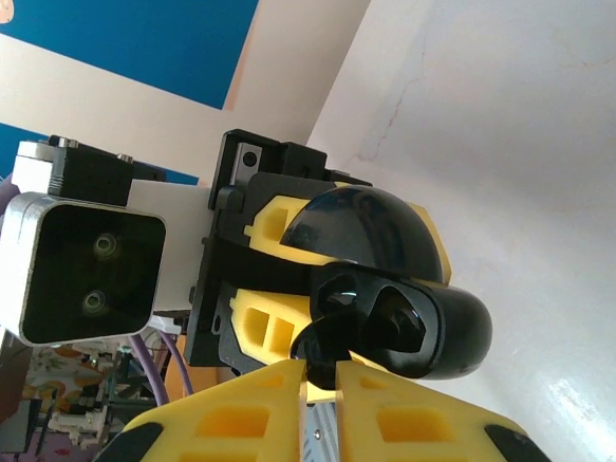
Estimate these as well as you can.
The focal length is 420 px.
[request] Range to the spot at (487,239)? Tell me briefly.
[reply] Somewhere near 28.3 cm.
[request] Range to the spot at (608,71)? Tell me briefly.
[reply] Somewhere near 23.1 cm.
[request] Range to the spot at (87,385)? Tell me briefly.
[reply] Somewhere near 378.6 cm.
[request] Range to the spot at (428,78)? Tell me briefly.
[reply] Somewhere near 38.8 cm.
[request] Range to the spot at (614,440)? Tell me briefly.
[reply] Somewhere near 19.0 cm.
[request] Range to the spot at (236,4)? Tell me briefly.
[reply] Somewhere near 57.0 cm.
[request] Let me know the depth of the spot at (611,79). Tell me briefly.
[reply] I'd say 22.8 cm.
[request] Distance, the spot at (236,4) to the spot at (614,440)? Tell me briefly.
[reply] Roughly 61.1 cm in a straight line.
